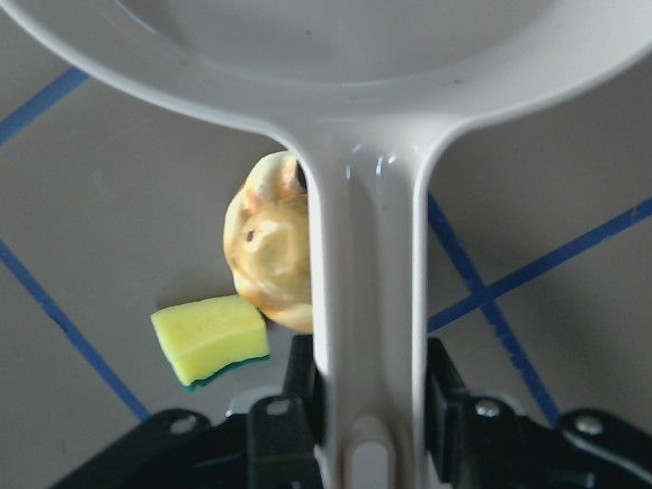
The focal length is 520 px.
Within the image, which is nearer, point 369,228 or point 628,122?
point 369,228

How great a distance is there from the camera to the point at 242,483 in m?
0.103

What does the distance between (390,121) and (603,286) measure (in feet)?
0.759

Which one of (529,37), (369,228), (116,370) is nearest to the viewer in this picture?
(369,228)

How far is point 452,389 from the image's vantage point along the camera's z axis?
12.2 cm

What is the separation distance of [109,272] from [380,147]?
0.223 m

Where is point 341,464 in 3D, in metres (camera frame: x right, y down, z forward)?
(0.004, 0.060, 0.141)

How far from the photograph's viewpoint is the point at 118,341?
0.316 metres

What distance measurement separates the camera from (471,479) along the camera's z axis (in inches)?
3.36

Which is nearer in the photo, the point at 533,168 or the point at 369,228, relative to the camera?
the point at 369,228

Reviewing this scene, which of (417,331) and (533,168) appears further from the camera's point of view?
(533,168)

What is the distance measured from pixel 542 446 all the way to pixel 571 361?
0.789 feet

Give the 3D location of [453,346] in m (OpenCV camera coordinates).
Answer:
(0.077, 0.062, 0.314)

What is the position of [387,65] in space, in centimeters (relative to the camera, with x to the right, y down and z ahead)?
(2.1, -6.0, 17.4)

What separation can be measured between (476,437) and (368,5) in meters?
0.138

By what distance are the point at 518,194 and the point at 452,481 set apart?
21.9 cm

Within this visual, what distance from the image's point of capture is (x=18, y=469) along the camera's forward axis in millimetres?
343

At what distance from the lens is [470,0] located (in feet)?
0.555

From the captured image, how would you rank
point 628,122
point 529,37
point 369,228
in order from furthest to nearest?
point 628,122 → point 529,37 → point 369,228

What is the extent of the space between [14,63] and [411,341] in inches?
10.22

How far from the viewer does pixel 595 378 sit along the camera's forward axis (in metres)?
0.322

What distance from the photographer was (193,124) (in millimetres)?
280

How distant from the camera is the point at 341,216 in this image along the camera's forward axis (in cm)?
13.8
